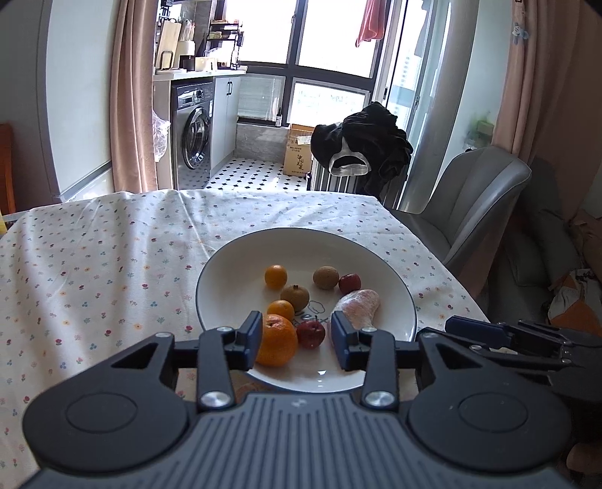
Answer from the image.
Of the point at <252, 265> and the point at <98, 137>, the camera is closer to the point at <252, 265>.
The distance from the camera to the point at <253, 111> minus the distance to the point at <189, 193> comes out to two hundred eleven centimetres.
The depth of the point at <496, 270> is one hundred nine centimetres.
